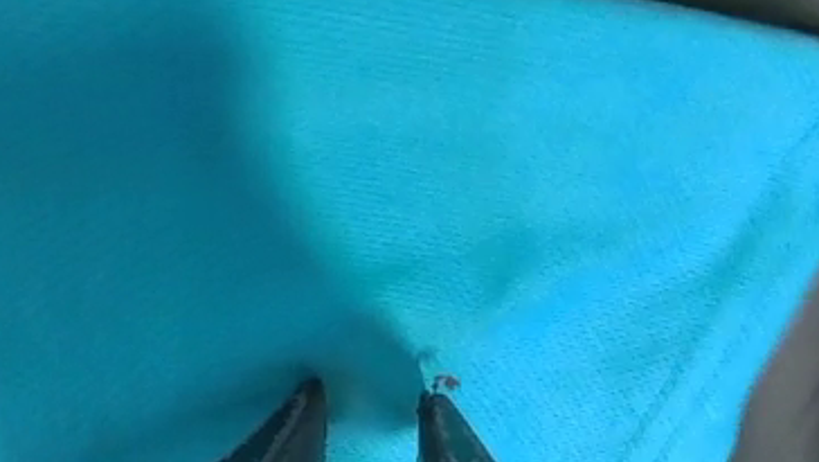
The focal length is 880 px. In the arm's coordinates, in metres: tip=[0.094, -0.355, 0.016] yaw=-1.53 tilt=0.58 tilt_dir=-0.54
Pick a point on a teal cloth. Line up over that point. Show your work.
Teal cloth: at (55, 176)
Where the gripper would land: (368, 408)
Error right in the picture: about -0.044 m
Error up in the picture: about 0.043 m
Picture right, in the arm's axes = (cos(yaw), sin(yaw)) = (cos(-1.53), sin(-1.53)) = (0.041, -0.999)
Picture up, in the arm's axes = (-sin(yaw), cos(yaw)) = (0.999, 0.041)
Move = error right * picture right + error up * picture up = -0.044 * (0.041, -0.999) + 0.043 * (0.999, 0.041) = (0.041, 0.046) m
Goal = tip + move = (0.094, -0.355) + (0.041, 0.046) = (0.135, -0.309) m
Length of the move = sqrt(0.041^2 + 0.046^2) = 0.062 m
Lined up before moving (within 0.02 m)? 0.062 >= 0.02, so no
